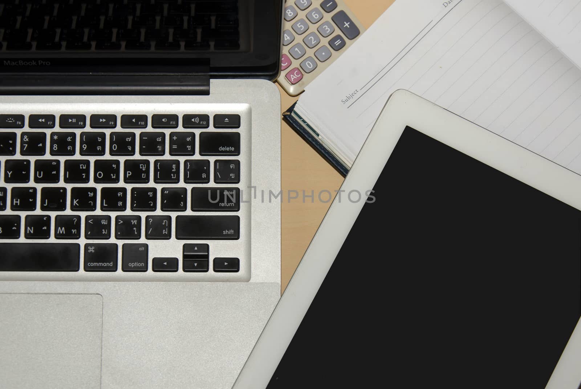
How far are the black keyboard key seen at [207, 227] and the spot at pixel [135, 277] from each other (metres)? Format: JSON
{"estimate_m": 0.06}
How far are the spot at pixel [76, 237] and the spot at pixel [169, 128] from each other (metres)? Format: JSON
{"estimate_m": 0.09}
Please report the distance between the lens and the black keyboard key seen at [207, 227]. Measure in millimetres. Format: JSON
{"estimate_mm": 394}
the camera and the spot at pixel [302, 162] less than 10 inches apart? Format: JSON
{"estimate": false}
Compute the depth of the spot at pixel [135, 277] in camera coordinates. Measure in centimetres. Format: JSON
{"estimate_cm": 39}
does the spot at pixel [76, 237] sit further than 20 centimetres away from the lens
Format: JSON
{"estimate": true}
